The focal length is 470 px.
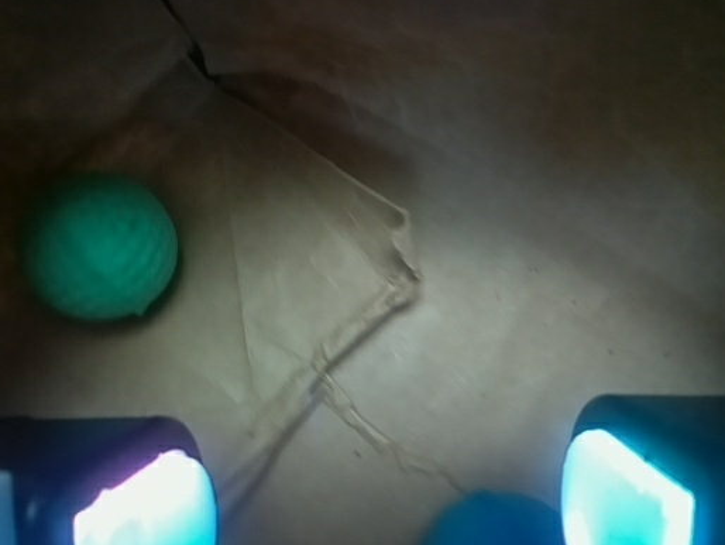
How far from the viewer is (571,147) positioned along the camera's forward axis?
0.121 metres

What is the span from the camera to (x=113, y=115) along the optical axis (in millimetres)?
135

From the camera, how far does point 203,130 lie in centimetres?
15.3

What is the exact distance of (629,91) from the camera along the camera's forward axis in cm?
10.0

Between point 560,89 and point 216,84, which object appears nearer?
point 560,89

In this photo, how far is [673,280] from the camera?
0.421 ft

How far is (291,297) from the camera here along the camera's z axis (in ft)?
0.452

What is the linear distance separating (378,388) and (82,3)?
4.75 inches

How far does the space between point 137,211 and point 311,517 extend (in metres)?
0.093

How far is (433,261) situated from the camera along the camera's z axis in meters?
0.140

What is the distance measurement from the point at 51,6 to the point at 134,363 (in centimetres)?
9.3

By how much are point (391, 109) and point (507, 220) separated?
4.8 centimetres

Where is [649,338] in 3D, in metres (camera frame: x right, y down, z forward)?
(0.084, 0.019, 0.132)

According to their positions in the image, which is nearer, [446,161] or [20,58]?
[20,58]

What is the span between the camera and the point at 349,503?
12.4 centimetres

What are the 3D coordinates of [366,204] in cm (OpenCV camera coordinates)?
(0.1, -2.1, 14.3)
